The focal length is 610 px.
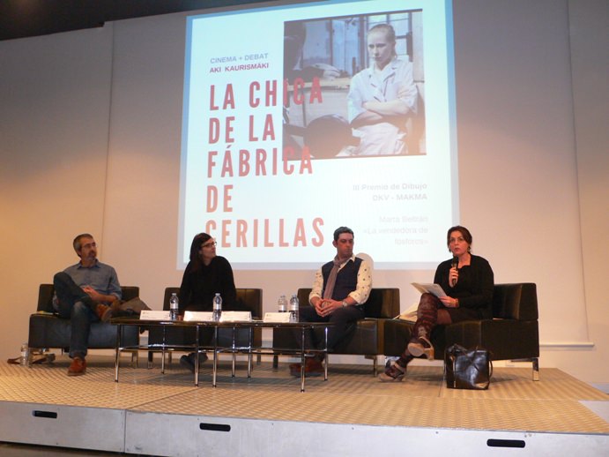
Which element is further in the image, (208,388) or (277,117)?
(277,117)

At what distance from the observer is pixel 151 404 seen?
2.71 metres

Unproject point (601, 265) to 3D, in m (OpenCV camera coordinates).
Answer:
(2.31, 0.28, 4.77)

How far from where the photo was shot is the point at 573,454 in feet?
7.04

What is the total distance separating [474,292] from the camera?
12.6ft

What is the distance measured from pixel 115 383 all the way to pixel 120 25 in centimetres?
397

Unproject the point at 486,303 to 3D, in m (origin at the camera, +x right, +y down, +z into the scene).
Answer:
(1.12, 0.46, 3.78)

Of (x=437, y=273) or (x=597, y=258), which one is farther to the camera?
(x=597, y=258)

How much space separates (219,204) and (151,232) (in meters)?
0.79

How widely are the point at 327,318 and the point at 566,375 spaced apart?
1664mm

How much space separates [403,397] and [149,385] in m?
1.42

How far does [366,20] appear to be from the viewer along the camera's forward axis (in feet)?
17.5

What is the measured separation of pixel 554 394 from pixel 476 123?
2625 mm

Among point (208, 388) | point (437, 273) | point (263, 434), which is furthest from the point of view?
point (437, 273)

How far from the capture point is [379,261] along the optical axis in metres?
5.12

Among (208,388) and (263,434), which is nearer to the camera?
(263,434)

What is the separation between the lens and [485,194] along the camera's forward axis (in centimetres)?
504

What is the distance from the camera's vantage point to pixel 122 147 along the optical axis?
235 inches

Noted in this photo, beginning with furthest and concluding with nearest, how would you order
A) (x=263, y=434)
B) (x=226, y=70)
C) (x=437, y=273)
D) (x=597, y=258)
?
(x=226, y=70) > (x=597, y=258) > (x=437, y=273) > (x=263, y=434)

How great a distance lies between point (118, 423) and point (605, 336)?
3806 millimetres

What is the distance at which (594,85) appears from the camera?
193 inches

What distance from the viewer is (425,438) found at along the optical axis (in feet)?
7.38

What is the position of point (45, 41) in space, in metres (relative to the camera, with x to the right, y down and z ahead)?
(-2.71, -1.95, 6.39)
